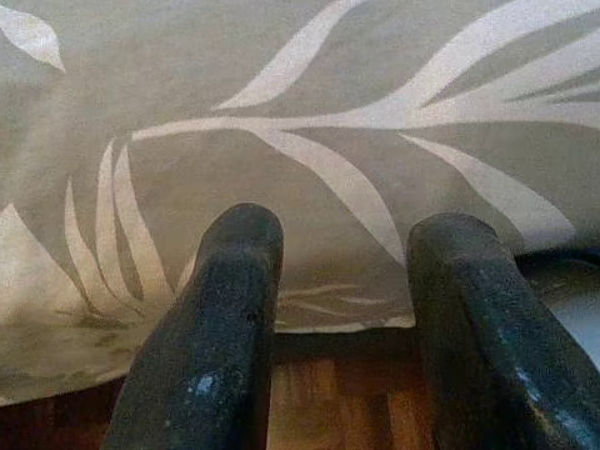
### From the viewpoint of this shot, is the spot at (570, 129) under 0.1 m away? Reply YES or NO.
NO

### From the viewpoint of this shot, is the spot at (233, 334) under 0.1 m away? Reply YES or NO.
YES

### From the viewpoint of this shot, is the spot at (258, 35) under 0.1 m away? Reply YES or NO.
NO

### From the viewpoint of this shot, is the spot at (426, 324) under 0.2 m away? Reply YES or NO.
YES

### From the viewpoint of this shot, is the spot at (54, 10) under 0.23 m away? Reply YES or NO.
YES

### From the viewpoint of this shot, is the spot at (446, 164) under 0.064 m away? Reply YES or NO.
NO

